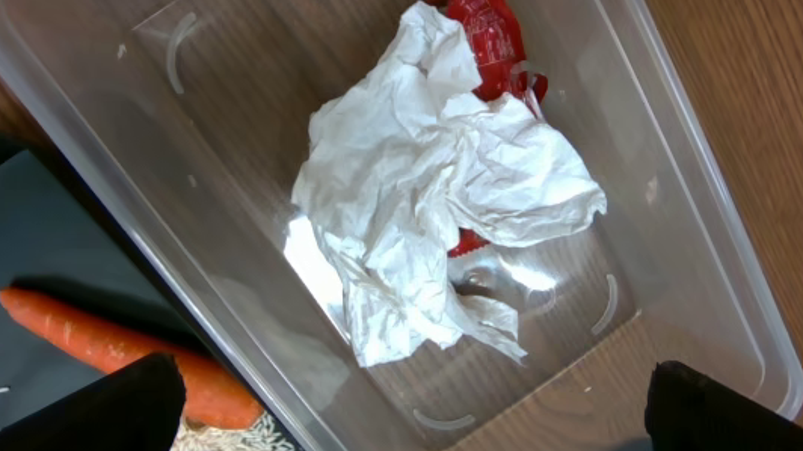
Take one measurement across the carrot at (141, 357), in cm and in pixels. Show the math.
True size ≈ 13.0 cm
Edge pixels: (11, 288), (256, 418)
Size in pixels = √((256 − 11)² + (418 − 288)²) = 277 px
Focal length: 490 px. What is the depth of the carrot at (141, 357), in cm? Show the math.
Depth = focal length × true size ÷ size in pixels = 490 × 13.0 ÷ 277 = 23.0 cm
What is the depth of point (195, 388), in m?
0.235
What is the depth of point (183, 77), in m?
0.236
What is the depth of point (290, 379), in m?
0.272
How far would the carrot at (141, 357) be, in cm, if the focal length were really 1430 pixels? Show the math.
Depth = focal length × true size ÷ size in pixels = 1430 × 13.0 ÷ 277 = 67.1 cm
